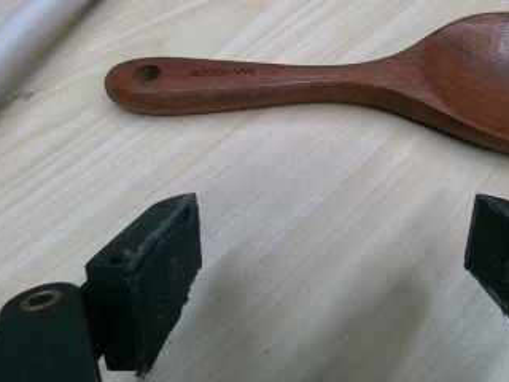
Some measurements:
In this picture, how far from the camera is the brown handle?
Options: 5.3 inches | 2.7 inches
5.3 inches
The brown handle length?
Options: 0.8 inches | 4.0 inches | 2.3 inches | 1.3 inches
4.0 inches
Can I get the width of the brown handle?
Options: 0.7 inches | 1.2 inches | 3.5 inches | 2.1 inches
0.7 inches
